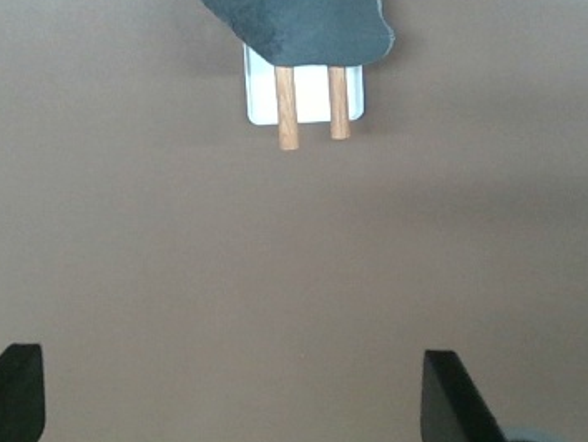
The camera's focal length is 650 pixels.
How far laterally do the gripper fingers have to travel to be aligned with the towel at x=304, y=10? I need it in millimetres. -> 30 mm to the right
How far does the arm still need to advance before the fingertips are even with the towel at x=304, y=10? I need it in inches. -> Around 11.8 in
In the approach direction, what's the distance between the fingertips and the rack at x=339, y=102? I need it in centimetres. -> Around 34.0 cm
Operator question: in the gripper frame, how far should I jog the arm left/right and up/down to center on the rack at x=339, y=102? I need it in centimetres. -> 5.9 cm to the right, 6.3 cm up
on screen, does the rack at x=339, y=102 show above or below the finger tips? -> Above
